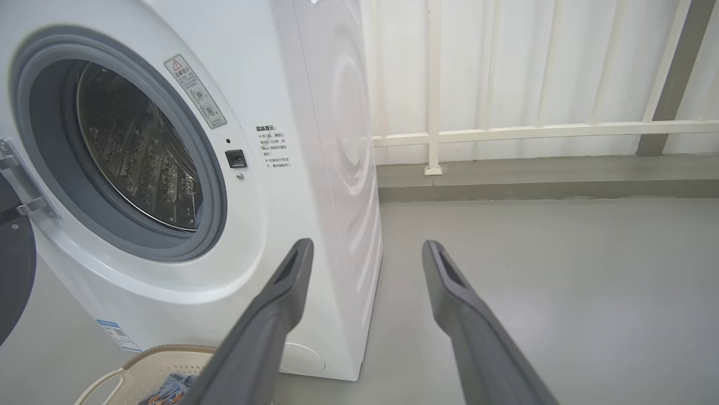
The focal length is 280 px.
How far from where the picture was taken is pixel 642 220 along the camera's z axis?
80.7 cm

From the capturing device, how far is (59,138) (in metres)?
0.403

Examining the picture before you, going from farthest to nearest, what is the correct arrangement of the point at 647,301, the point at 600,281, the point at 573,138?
the point at 573,138
the point at 600,281
the point at 647,301

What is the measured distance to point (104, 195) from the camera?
0.477 m

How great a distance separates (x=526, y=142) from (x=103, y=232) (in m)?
1.330

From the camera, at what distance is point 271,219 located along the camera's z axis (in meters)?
0.343

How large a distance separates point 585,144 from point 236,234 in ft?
4.304

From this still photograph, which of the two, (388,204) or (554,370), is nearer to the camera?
(554,370)

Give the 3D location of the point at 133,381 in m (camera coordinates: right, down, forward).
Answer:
(-0.395, 0.313, 0.457)

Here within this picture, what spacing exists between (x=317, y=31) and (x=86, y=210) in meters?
0.472

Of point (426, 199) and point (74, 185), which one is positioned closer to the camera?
point (74, 185)

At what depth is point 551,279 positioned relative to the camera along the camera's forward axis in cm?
66.7

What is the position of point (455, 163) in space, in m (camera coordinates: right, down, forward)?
(0.418, -0.168, 1.191)

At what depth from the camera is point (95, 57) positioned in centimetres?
29.0

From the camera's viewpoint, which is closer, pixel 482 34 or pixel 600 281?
pixel 600 281

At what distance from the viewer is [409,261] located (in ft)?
2.589

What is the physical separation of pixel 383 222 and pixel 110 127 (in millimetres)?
766

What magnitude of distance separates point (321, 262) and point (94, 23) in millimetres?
368

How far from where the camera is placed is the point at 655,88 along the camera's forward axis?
898mm

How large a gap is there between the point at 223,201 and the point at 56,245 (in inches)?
14.60

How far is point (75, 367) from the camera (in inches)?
24.45

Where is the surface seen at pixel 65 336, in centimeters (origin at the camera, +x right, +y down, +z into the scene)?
(-80.7, 36.7, 70.1)

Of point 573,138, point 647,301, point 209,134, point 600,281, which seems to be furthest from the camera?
point 573,138
